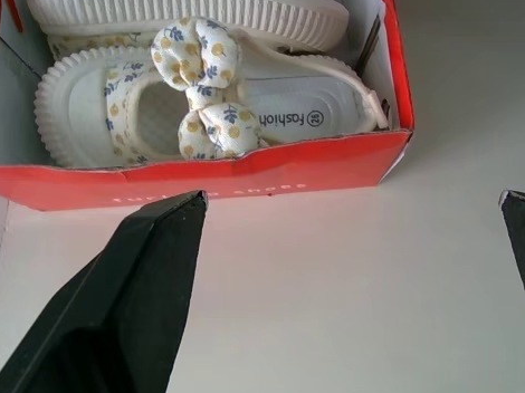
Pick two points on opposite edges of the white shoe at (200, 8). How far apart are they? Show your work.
Real span ≈ 16.0 cm
Opposite edges: (30, 10), (343, 7)
Apparent span = √((343 − 30)² + (10 − 7)²) = 313 px
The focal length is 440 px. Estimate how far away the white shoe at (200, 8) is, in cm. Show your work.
Depth = focal length × real span ÷ apparent span = 440 × 16.0 ÷ 313 = 22.5 cm
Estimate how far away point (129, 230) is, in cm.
7.4
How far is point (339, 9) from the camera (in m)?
0.24
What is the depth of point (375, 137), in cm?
17.5
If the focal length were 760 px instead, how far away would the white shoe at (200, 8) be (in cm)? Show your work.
Depth = focal length × real span ÷ apparent span = 760 × 16.0 ÷ 313 = 38.8 cm
